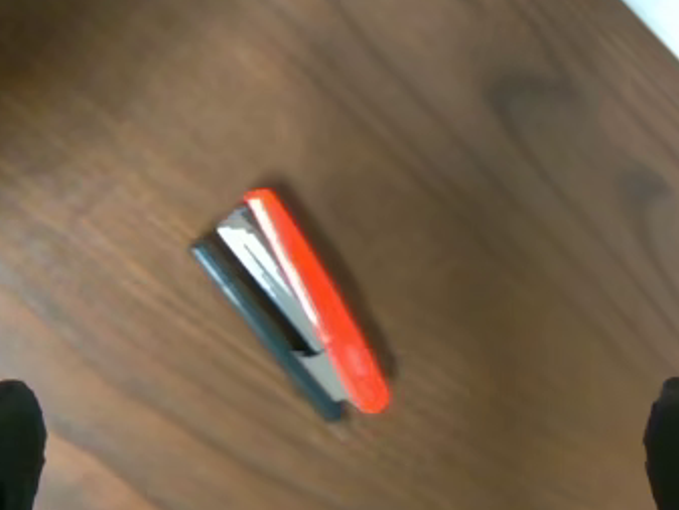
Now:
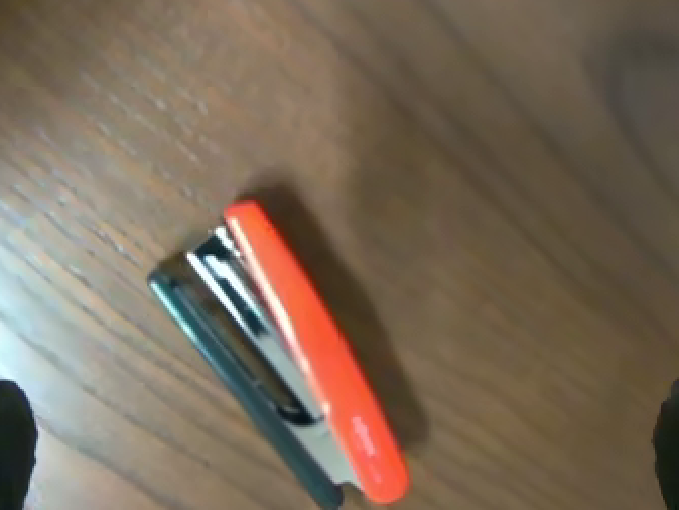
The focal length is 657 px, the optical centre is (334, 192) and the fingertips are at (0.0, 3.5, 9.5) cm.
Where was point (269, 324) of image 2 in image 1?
[282, 280]
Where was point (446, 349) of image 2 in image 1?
[405, 303]
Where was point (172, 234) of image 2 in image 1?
[200, 221]
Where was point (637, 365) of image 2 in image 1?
[539, 312]
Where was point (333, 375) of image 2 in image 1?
[330, 318]
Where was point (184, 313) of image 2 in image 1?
[220, 273]
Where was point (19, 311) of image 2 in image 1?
[83, 282]
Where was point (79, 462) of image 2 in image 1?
[129, 406]
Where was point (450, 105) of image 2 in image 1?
[396, 125]
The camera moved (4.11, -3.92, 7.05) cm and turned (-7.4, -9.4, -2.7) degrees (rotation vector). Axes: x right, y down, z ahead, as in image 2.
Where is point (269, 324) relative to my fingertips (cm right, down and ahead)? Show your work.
Same point in image 1: (282, 280)
Lens distortion: small
Corrected for the turn = (282, 280) rotated by (7.4, 9.4, 2.7) degrees = (388, 194)
Disparity in y = 194 − 324 = -130 px
Pixels from centre = 194 − 192 = 2 px
Depth = (focal length × move down − pixels from centre × move ahead) ÷ disparity = (657 × (-3.92) − 2 × 7.05) ÷ (-130) = (-2575.44 − 14.1) ÷ (-130) = -2589.54 ÷ (-130) = 19.9 cm
Right of the camera = (x − centre x) × depth ÷ focal length = (269 − 334) × 19.9 ÷ 657 = -2.0 cm
Down from the camera = (y − centre y) × depth ÷ focal length = (324 − 192) × 19.9 ÷ 657 = 4.0 cm
Offset = (right, down, depth) − fingertips = (-2.0, 4.0, 19.9) − (0.0, 3.5, 9.5) = (-2.0, 0.5, 10.4) cm
Between the fingers? no
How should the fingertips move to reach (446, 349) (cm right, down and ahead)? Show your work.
Same point in image 1: (405, 303)
Lens distortion: small
Corrected for the turn = (405, 303) rotated by (7.4, 9.4, 2.7) degrees = (512, 225)
Disparity in y = 225 − 349 = -124 px
Pixels from centre = 225 − 192 = 33 px
Depth = (focal length × move down − pixels from centre × move ahead) ÷ disparity = (657 × (-3.92) − 33 × 7.05) ÷ (-124) = (-2575.44 − 232.65) ÷ (-124) = -2808.09 ÷ (-124) = 22.6 cm
Right of the camera = (x − centre x) × depth ÷ focal length = (446 − 334) × 22.6 ÷ 657 = 3.9 cm
Down from the camera = (y − centre y) × depth ÷ focal length = (349 − 192) × 22.6 ÷ 657 = 5.4 cm
Offset = (right, down, depth) − fingertips = (3.9, 5.4, 22.6) − (0.0, 3.5, 9.5) = (3.9, 1.9, 13.1) cm
Between the fingers? no
